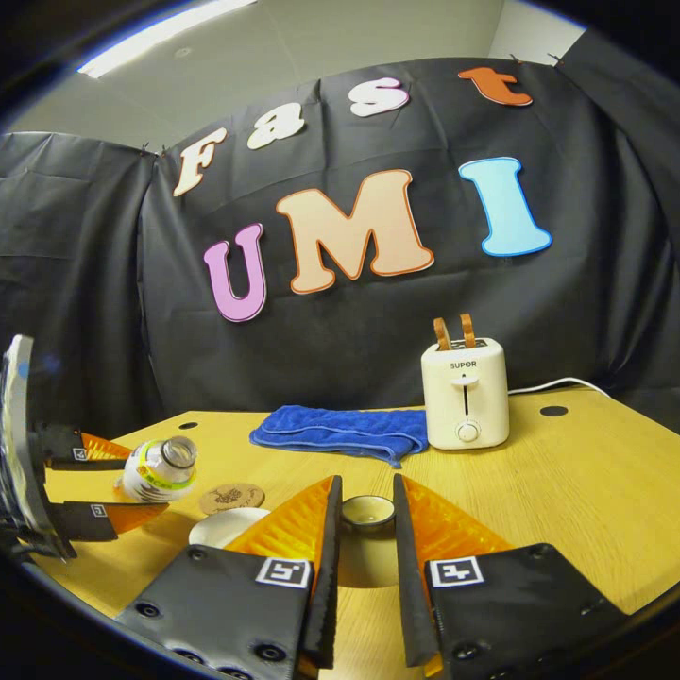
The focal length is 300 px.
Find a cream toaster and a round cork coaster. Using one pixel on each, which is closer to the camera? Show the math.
Cream toaster: pixel (465, 395), depth ≈ 40.6 cm
Round cork coaster: pixel (231, 496), depth ≈ 33.9 cm
Compare the depths: 33.9 < 40.6
Answer: round cork coaster
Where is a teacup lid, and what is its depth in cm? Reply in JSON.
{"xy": [367, 518], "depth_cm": 11.5}
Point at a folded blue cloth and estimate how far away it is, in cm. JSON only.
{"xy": [340, 429], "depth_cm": 51.7}
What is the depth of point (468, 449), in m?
0.428
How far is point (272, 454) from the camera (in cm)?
49.5
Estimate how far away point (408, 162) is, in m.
0.693
